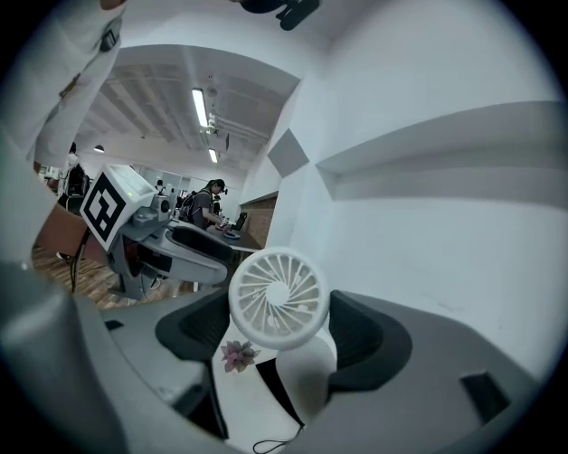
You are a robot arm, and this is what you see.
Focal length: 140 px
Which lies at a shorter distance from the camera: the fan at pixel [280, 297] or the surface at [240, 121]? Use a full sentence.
Checking the fan at pixel [280, 297] against the surface at [240, 121], the one with less depth is the fan at pixel [280, 297].
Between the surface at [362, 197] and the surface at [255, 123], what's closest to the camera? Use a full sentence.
Between the surface at [362, 197] and the surface at [255, 123], the one that comes first in depth is the surface at [362, 197].
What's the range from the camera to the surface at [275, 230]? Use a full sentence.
The depth at the surface at [275, 230] is 93.2 centimetres.
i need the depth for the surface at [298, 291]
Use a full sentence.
Measured from the camera, the surface at [298, 291] is 8.5 centimetres away.
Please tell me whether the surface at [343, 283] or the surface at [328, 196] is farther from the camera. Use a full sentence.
Measured from the camera, the farther of the surface at [343, 283] and the surface at [328, 196] is the surface at [328, 196].
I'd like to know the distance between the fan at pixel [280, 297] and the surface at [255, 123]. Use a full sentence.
In the real scene, the fan at pixel [280, 297] and the surface at [255, 123] are separated by 340.2 centimetres, point to point.
